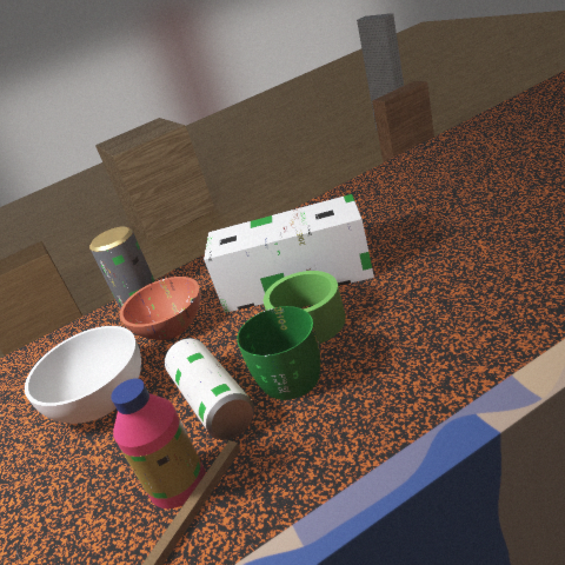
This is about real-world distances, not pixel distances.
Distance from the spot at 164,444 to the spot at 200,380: 0.103 m
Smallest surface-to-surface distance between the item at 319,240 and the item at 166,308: 0.021 m
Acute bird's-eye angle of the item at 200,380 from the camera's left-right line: 59 degrees
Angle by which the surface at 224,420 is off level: 90 degrees
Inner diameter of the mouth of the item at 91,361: 0.130 m
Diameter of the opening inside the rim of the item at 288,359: 0.079 m
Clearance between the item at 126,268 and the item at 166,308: 0.016 m
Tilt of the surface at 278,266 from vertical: 0 degrees
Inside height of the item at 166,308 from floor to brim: 0.044 m
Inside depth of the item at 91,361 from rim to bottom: 0.058 m
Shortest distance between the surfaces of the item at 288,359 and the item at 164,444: 0.094 m
